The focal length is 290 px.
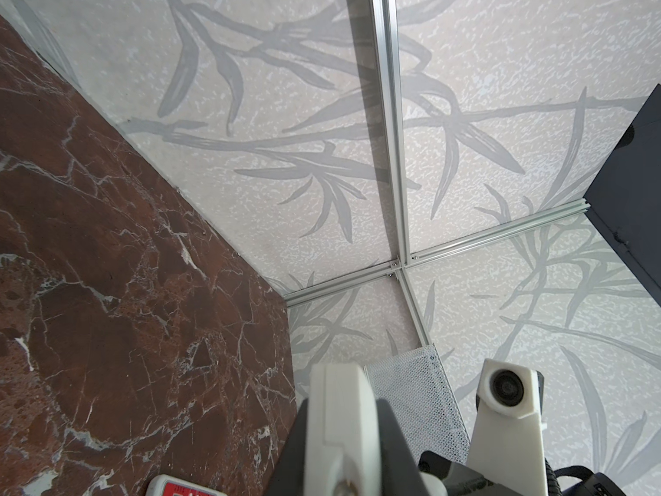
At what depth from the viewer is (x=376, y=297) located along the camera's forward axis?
888 mm

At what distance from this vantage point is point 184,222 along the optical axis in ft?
1.66

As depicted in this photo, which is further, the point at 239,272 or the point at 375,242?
the point at 375,242

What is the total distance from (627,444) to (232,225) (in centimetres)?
94.9

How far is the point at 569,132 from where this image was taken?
61.6 cm

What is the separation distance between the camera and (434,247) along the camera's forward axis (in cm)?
86.8

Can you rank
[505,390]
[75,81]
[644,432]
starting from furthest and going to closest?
[644,432] → [75,81] → [505,390]

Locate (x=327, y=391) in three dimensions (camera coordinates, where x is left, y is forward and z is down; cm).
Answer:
(0.0, 7.1, 3.3)

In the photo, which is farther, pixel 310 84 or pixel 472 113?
pixel 472 113

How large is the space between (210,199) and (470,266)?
0.71 m

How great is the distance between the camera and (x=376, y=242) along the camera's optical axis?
821mm

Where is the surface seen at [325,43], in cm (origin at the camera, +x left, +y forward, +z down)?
(0.5, 41.5, -27.0)

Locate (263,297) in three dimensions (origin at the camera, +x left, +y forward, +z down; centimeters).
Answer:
(16.4, 74.1, 11.6)

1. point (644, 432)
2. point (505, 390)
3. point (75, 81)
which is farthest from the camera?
point (644, 432)

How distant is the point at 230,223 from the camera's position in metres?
0.65

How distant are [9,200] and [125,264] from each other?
0.380ft

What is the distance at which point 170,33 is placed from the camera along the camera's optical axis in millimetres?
379

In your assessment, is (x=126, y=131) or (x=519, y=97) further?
(x=519, y=97)

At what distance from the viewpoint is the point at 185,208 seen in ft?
1.72

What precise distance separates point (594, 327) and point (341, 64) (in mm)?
818

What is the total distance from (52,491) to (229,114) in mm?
439

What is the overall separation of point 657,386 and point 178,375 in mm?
961

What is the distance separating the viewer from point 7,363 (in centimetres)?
23.4
